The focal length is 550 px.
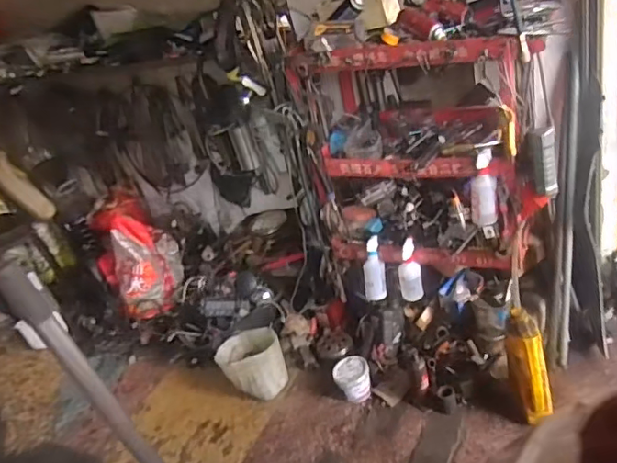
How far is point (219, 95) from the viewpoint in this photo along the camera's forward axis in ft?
6.987

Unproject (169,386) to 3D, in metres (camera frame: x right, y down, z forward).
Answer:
(-0.497, 0.577, 2.163)

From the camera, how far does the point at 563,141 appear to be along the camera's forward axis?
1572mm

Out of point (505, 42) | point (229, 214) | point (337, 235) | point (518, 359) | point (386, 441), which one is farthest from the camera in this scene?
point (229, 214)

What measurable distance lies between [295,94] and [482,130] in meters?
0.621

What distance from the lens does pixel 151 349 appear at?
2.390 metres

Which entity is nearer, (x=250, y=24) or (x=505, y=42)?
(x=505, y=42)

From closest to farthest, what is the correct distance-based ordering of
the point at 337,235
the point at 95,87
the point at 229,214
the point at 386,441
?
the point at 386,441, the point at 337,235, the point at 95,87, the point at 229,214

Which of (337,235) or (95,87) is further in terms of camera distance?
(95,87)

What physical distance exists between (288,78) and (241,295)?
824 mm

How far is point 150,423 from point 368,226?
100.6cm

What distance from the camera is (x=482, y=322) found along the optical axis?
1707 millimetres

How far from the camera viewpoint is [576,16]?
57.15 inches

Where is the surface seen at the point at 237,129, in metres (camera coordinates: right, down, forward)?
(-0.225, -0.343, 1.955)

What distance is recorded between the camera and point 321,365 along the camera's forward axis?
191.1 centimetres

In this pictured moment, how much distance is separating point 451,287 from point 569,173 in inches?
21.84

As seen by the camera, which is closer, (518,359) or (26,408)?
(518,359)

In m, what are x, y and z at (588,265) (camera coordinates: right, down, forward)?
(0.858, 0.105, 1.578)

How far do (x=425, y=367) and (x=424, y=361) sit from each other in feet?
0.064

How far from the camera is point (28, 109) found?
8.246ft

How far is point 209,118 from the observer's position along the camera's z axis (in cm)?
228.3

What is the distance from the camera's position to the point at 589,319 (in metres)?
1.632

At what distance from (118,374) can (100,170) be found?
96.3 centimetres
